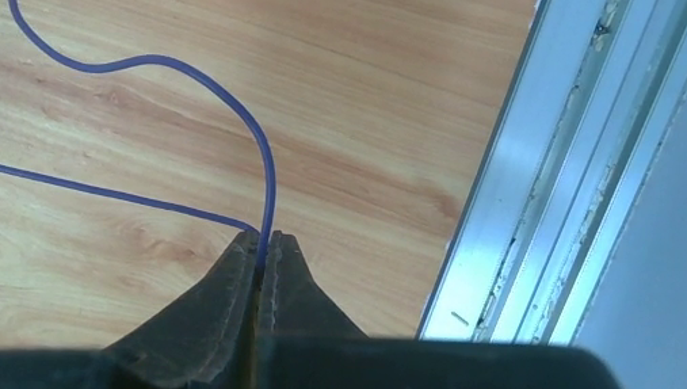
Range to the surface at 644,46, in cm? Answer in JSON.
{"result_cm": 25.6}
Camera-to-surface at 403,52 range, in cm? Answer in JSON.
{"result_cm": 22.5}
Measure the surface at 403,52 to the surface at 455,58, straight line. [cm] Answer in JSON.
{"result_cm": 2.0}
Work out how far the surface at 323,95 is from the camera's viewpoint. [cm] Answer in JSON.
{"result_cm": 22.8}
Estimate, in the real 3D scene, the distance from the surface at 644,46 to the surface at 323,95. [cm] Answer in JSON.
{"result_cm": 13.9}
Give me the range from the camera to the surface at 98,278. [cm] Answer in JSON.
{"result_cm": 24.4}
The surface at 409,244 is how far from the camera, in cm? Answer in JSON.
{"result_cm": 24.1}
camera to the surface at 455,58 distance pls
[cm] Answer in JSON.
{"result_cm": 22.5}
